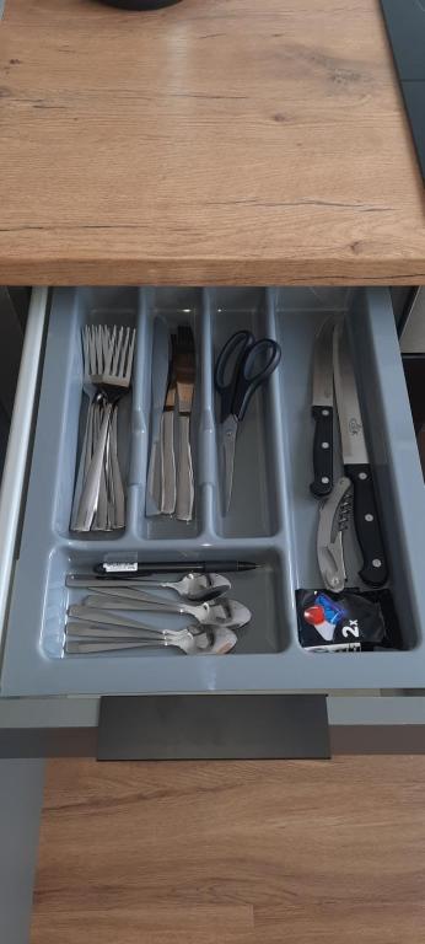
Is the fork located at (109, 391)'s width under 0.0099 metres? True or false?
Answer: false
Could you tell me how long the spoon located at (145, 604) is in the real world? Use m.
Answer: 0.148 metres
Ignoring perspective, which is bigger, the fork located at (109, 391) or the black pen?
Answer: the fork
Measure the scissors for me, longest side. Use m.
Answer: 0.166 metres
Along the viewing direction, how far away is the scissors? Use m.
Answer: 1.012 metres
